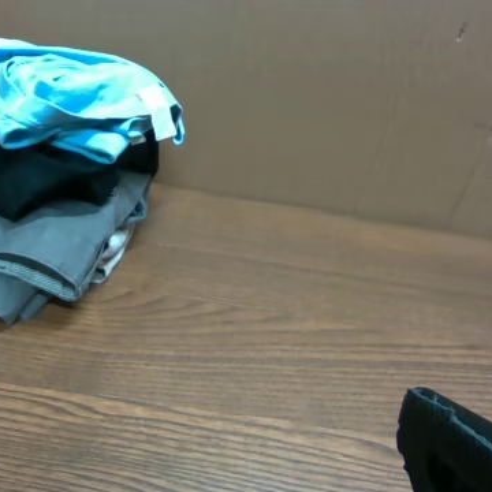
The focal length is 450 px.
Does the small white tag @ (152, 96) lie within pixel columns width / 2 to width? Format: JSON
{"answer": "no"}
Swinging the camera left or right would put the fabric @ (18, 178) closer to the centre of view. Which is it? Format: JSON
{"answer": "left"}
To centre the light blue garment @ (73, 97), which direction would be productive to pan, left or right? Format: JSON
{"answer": "left"}
